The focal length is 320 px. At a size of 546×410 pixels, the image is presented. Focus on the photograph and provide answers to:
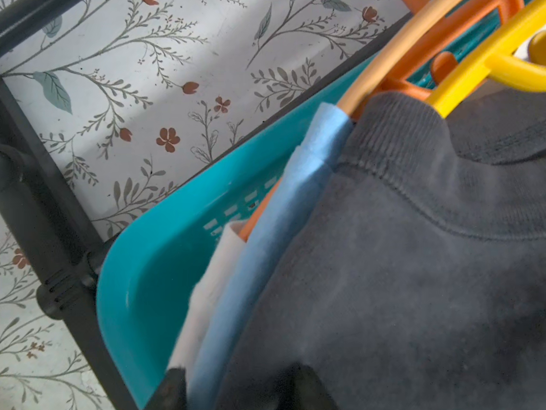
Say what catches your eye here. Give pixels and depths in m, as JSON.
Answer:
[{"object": "teal plastic basket", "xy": [148, 275], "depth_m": 0.119}, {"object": "light blue garment", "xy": [312, 151], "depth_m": 0.095}]

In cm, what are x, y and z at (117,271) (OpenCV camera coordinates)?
(-5.8, 2.3, 11.5)

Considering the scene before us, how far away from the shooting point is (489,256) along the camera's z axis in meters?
0.10

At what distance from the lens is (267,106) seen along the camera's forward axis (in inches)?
8.99

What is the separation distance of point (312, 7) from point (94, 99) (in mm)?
168

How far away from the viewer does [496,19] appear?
11.9cm

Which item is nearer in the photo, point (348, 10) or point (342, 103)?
point (342, 103)

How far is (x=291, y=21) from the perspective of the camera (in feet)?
0.77

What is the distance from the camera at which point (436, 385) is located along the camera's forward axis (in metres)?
0.09

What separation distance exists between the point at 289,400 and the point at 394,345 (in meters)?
0.03

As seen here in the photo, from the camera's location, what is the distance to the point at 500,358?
0.316ft

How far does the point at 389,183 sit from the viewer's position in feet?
0.29

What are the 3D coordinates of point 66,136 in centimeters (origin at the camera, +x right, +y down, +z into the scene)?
(-14.5, -4.5, 21.4)

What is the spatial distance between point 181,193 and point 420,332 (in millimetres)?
87

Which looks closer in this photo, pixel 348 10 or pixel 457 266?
pixel 457 266

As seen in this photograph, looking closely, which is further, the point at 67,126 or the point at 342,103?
the point at 67,126

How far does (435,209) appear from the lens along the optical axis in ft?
0.31

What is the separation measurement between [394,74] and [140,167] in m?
0.17
